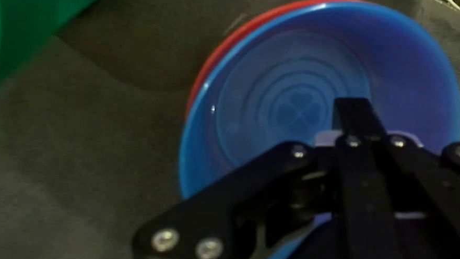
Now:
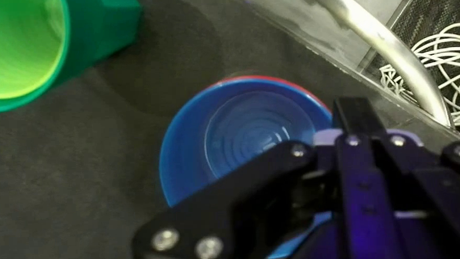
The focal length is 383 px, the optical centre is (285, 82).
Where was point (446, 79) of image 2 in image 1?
out of view
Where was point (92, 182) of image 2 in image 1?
[90, 190]
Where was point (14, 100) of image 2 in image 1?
out of view
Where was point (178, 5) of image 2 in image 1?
out of view
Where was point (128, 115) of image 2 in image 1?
[121, 97]
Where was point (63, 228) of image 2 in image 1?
[64, 250]
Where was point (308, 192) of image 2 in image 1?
on the gripper
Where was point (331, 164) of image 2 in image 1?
on the gripper
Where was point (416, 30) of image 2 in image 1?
out of view
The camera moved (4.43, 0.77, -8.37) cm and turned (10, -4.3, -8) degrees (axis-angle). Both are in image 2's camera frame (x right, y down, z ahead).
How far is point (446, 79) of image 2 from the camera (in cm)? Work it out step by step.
Same point in image 1: out of view, so can't triangulate
Estimated depth ~ 115.2 cm
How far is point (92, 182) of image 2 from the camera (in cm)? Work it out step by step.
Same point in image 1: (90, 190)
Lens distortion: small
With the camera's turn undone = (90, 190) rotated by (-10, 4.3, 8) degrees = (97, 233)
Disparity in y = 233 - 182 = 51 px
Pixels from centre = 233 - 82 = 151 px
Depth = (focal length * move down - pixels from centre * move ahead) / disparity = (383 * 0.77 - 151 * (-8.37)) / 51 = (294.91 - (-1263.87)) / 51 = 1558.78 / 51 = 30.6 cm
